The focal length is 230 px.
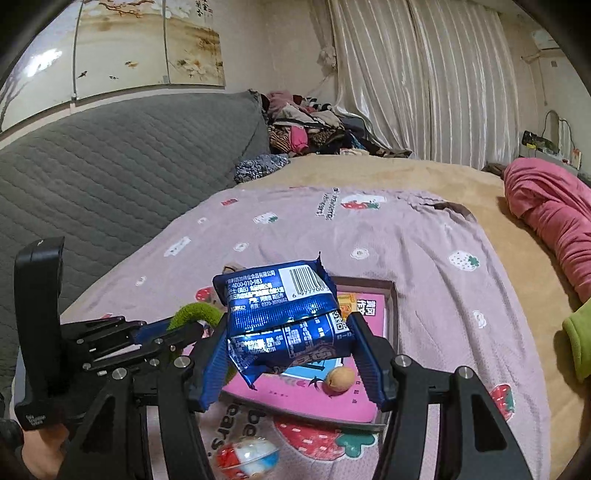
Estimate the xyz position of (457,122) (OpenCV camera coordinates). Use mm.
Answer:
(1740, -1452, 1609)

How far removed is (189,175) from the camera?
90.1 centimetres

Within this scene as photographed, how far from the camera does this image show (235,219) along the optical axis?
664 mm

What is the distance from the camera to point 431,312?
0.978 feet

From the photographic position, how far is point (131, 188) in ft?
2.097

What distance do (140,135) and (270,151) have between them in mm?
1065

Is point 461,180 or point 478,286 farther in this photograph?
point 461,180

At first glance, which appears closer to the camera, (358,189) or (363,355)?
(363,355)

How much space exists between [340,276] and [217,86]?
169.3 cm

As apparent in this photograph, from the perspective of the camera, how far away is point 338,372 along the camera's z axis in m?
0.233

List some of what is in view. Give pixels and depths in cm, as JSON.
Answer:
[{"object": "blue packet", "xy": [284, 318], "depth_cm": 10.1}]

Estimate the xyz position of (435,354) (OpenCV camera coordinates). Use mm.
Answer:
(191, 129, 242)

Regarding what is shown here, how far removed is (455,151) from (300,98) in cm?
174.1

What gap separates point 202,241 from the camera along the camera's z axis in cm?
58.6

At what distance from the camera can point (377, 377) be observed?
70 millimetres

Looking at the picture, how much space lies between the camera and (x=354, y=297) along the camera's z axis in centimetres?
32.4

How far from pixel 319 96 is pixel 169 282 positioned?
2.498 meters

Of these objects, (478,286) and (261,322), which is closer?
(261,322)
